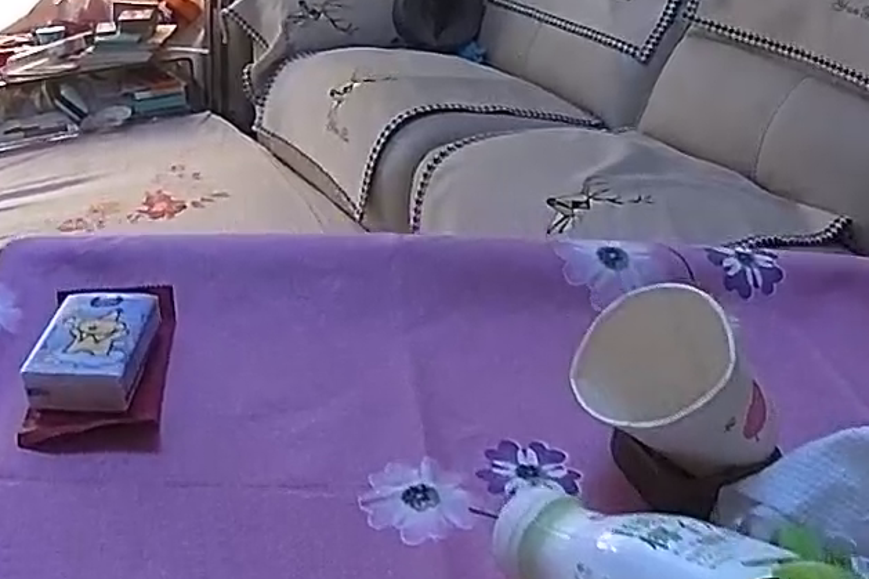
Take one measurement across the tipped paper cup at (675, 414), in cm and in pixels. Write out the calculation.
Real size ≈ 8.9 cm
Opposite edges: (628, 293), (702, 481)
Size in pixels = sqrt((702 - 628)^2 + (481 - 293)^2) = 202 px
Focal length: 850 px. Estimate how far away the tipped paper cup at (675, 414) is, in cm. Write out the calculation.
Depth = focal length * real size / size in pixels = 850 * 8.9 / 202 = 37.5 cm
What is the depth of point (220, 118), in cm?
245.3
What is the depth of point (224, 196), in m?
1.970
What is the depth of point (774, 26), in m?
1.455
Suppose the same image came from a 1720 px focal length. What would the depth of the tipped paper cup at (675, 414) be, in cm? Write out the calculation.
Depth = focal length * real size / size in pixels = 1720 * 8.9 / 202 = 75.8 cm
